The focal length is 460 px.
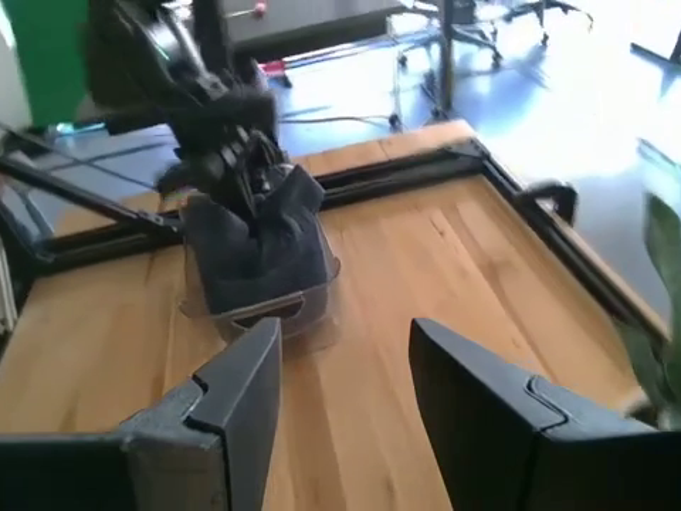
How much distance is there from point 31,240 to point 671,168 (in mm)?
2507

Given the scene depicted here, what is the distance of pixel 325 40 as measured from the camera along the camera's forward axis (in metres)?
1.034

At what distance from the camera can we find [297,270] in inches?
19.80

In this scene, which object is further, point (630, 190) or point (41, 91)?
point (41, 91)

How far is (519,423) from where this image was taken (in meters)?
0.063

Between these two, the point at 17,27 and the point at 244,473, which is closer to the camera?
the point at 244,473

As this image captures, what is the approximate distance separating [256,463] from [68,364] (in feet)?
1.924

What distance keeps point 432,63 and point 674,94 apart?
4.560 feet

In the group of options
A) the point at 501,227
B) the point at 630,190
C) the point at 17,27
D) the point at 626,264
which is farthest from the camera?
the point at 17,27

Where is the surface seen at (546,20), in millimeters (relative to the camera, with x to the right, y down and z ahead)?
(1606, -1839, 3697)

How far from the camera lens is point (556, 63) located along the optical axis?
3.203m

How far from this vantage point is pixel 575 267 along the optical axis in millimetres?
565

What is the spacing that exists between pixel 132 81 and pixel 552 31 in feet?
13.264

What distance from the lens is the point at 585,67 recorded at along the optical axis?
309.0 cm

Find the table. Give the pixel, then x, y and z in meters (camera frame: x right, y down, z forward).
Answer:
(342,383), at (0.001, 0.137, 0.489)

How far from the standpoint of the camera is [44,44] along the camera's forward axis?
2.914 meters

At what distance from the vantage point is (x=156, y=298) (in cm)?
62.5

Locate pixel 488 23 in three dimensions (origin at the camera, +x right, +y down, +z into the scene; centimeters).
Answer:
(113.5, -179.1, 361.8)
